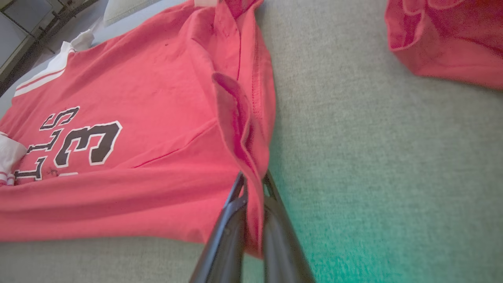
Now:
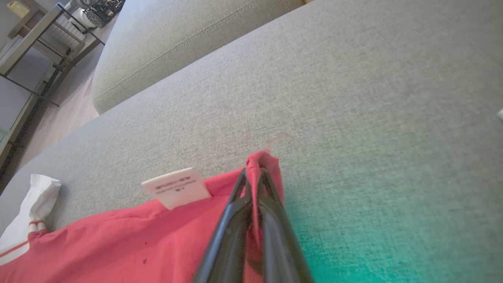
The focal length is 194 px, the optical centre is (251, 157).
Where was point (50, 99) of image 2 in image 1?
[45, 45]
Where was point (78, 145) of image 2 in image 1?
[98, 34]
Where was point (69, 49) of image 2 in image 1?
[70, 1]
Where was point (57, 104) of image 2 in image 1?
[53, 51]
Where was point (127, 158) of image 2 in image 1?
hidden
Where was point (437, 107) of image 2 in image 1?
out of view
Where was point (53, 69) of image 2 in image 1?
[52, 17]
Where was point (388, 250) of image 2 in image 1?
[314, 27]
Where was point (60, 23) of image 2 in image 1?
out of view
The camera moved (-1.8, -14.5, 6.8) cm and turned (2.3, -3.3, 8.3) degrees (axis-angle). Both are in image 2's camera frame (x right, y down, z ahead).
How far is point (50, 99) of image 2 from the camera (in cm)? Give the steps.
Same point in image 1: (45, 45)
Lens distortion: too large to triangulate
Depth by eye ≈ 188.9 cm
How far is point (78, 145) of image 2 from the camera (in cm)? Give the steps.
Same point in image 1: (98, 34)
Lens distortion: too large to triangulate
Depth by eye ≈ 28.1 cm
